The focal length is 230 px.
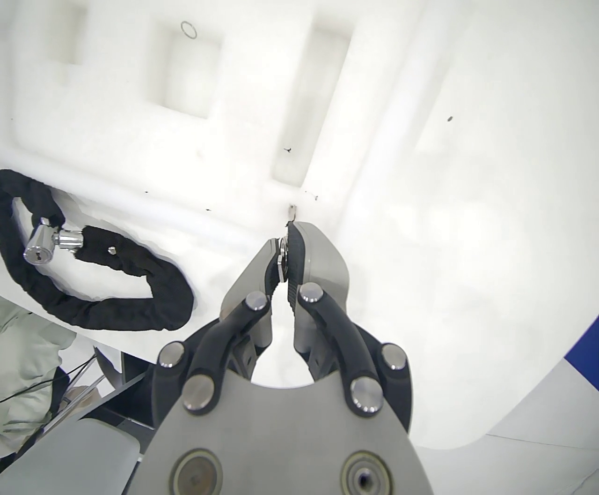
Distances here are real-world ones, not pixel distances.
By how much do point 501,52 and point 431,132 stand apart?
0.228 ft

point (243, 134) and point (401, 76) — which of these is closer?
point (401, 76)

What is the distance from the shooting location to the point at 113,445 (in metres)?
0.367

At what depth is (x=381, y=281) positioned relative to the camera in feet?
0.677

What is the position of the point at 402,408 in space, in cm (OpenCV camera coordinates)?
(3.2, 4.8, 6.0)

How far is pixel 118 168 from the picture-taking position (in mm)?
163

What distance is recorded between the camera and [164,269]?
21.3cm

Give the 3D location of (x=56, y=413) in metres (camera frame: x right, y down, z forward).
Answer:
(-0.744, 0.555, 0.628)

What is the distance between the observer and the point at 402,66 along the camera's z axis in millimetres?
121

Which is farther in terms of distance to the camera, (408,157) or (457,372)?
(457,372)

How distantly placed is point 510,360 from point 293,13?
0.367 m

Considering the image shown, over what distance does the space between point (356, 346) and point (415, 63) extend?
0.150 meters

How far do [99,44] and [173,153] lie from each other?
88mm

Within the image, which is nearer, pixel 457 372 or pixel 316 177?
pixel 316 177

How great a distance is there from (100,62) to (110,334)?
28.8 centimetres

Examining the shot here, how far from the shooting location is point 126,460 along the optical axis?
35.6 centimetres

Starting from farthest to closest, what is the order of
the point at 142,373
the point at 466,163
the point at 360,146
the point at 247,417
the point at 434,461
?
the point at 434,461 > the point at 142,373 > the point at 466,163 > the point at 360,146 > the point at 247,417

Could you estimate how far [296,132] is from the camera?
145mm

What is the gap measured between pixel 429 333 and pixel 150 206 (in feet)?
0.923

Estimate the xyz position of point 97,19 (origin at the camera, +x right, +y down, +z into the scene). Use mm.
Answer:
(-130, -148, 132)

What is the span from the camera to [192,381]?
6.0cm

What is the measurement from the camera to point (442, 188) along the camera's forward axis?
171 millimetres

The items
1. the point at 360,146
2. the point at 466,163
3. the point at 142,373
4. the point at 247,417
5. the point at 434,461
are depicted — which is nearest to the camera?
the point at 247,417
